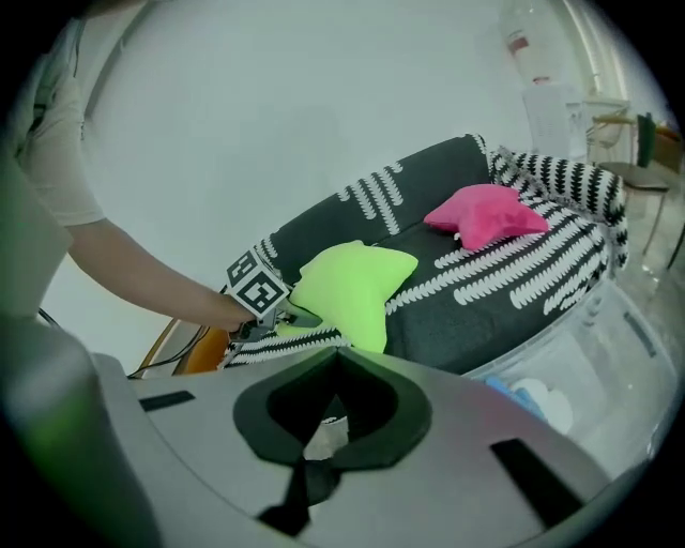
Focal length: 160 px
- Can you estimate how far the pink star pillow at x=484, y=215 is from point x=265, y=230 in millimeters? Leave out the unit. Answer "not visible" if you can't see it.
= 1017
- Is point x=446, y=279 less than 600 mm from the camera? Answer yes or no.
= yes
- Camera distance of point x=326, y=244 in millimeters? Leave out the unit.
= 745
